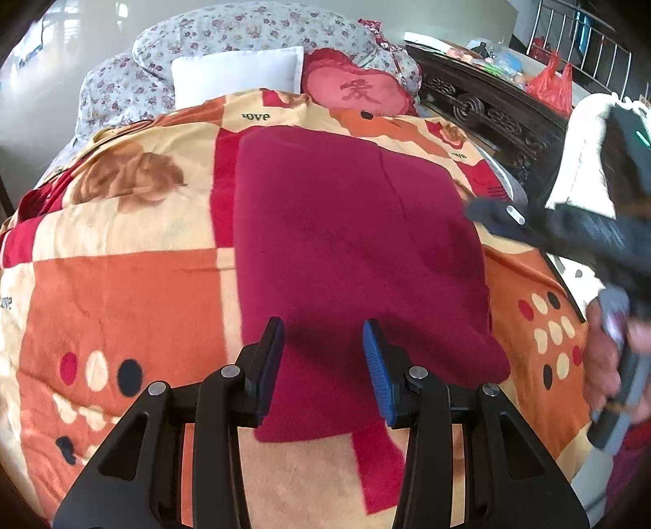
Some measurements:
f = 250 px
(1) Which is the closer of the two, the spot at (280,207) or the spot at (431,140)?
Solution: the spot at (280,207)
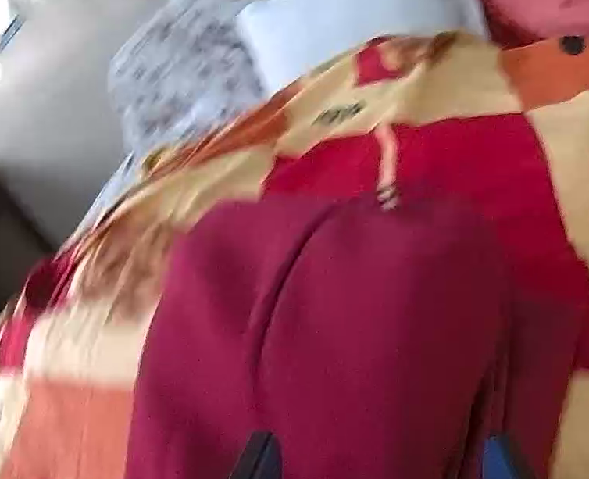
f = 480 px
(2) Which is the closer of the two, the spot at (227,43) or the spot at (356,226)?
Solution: the spot at (356,226)
